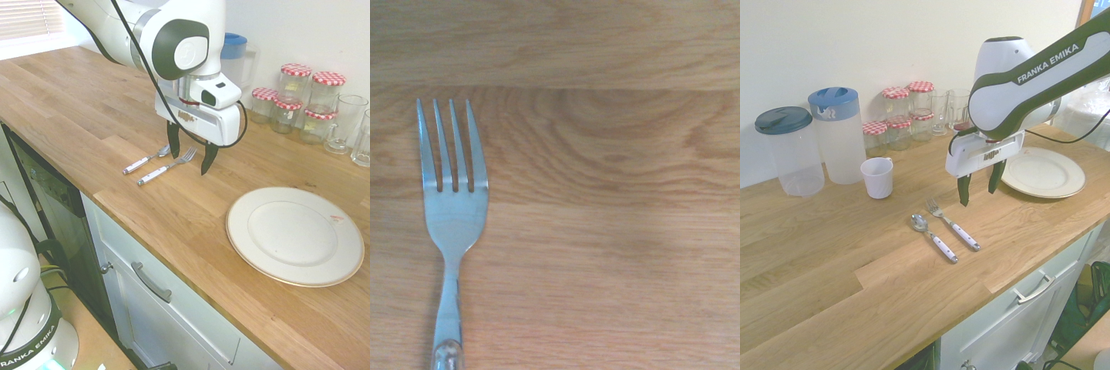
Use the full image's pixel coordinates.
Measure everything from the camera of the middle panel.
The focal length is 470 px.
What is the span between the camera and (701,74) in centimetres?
20.0

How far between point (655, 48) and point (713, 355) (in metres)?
0.132

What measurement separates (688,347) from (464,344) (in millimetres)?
94

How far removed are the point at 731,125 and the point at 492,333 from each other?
0.134m

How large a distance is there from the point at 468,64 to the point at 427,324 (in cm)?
11.3

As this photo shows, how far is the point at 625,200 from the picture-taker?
200 millimetres

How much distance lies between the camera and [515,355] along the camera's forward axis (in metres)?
0.200

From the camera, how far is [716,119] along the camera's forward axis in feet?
0.655

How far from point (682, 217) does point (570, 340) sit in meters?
0.070

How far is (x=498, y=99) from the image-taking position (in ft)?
0.666

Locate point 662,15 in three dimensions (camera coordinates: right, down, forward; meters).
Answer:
(0.046, -0.073, 0.202)

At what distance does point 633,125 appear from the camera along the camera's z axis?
0.201m

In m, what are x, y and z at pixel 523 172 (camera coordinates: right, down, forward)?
(-0.014, -0.005, 0.202)

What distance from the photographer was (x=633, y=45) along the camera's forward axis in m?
0.202

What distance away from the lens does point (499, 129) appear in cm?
20.3

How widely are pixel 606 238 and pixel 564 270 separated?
0.074 ft

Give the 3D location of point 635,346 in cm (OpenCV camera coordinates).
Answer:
(3.4, 6.8, 19.8)

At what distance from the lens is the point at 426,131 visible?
0.202m
